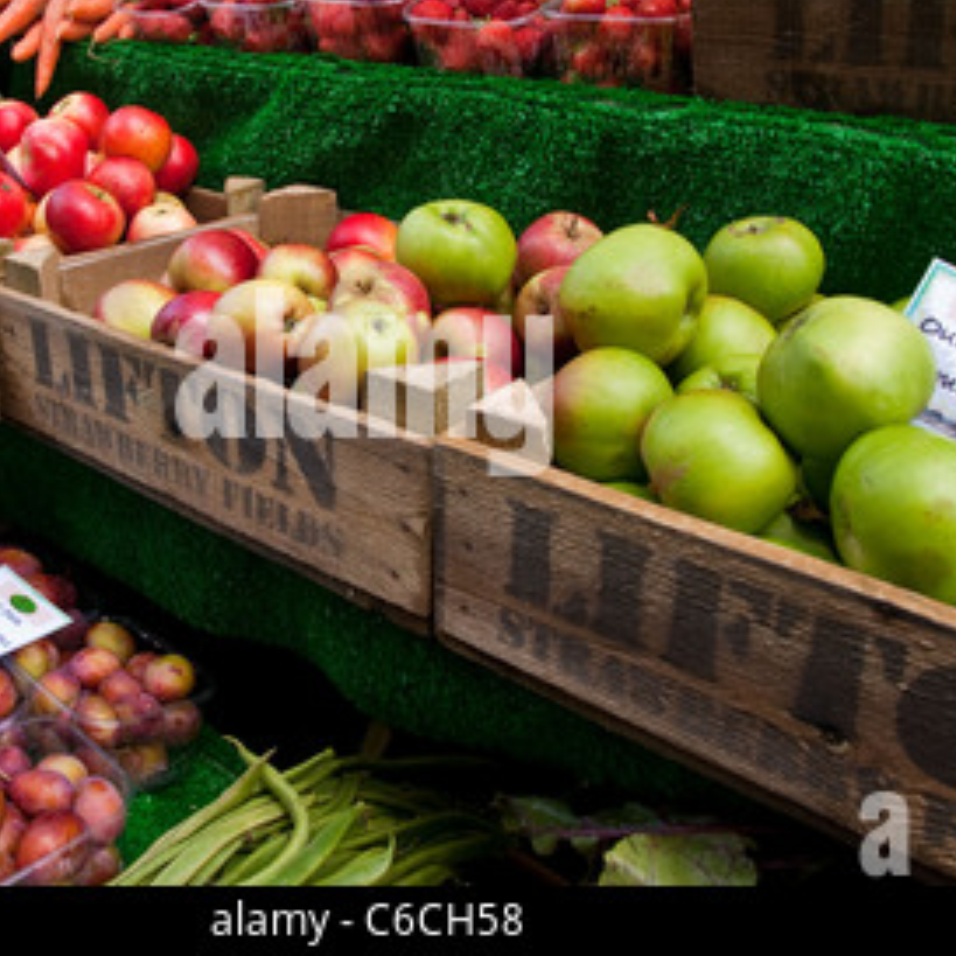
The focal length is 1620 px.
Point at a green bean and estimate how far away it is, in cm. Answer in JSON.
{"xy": [190, 828], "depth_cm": 110.0}
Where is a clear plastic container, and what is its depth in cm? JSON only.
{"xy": [8, 810], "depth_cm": 110.5}
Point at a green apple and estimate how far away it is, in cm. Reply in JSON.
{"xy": [919, 513], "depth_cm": 74.1}
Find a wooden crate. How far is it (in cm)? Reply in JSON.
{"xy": [222, 478], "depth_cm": 101.8}
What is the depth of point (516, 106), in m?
1.14
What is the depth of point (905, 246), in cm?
96.5
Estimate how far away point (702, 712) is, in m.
0.81
